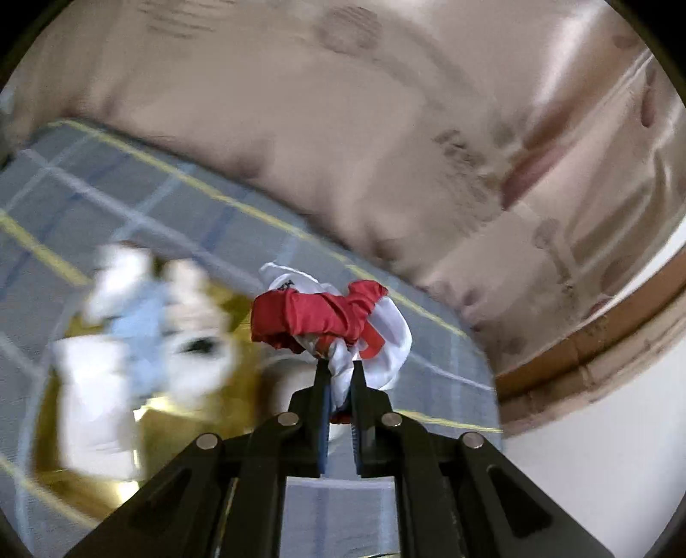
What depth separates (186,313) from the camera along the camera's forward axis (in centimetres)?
18.2

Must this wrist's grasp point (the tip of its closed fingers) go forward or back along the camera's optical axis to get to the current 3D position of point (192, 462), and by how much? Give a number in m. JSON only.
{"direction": "back", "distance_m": 0.078}

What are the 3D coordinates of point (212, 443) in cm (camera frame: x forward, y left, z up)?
(6.2, 3.6, -4.3)

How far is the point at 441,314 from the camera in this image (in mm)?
553

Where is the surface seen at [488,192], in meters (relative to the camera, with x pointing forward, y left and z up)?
(0.302, -0.208, 0.143)

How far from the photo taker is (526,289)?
0.531m

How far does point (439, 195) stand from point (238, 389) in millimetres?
368

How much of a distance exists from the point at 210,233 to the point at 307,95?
21.7cm

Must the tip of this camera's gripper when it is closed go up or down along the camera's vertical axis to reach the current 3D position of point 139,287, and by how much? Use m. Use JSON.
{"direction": "up", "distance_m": 0.042}

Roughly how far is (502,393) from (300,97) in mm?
1673

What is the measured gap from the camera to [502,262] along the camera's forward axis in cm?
47.2

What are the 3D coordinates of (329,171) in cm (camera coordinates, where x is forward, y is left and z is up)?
(34.7, 1.3, 17.8)

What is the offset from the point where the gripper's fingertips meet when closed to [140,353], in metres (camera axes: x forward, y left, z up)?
(0.036, 0.161, -0.013)

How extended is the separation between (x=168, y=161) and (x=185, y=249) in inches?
6.64

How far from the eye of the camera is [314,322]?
0.381 ft

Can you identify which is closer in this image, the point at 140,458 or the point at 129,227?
the point at 140,458

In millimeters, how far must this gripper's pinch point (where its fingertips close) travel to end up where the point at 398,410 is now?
285

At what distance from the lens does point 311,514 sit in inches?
8.23

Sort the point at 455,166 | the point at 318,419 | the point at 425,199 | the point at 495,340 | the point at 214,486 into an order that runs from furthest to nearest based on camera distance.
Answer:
the point at 495,340 > the point at 425,199 > the point at 455,166 > the point at 318,419 > the point at 214,486

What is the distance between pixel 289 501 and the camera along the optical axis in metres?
0.206

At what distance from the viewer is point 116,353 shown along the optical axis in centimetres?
13.7

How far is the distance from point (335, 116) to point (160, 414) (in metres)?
0.386

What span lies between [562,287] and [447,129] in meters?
0.513

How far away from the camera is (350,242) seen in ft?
1.465

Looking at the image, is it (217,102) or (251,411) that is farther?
(217,102)

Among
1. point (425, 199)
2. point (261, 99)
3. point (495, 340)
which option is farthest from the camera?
point (495, 340)

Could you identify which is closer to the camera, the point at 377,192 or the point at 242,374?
the point at 242,374
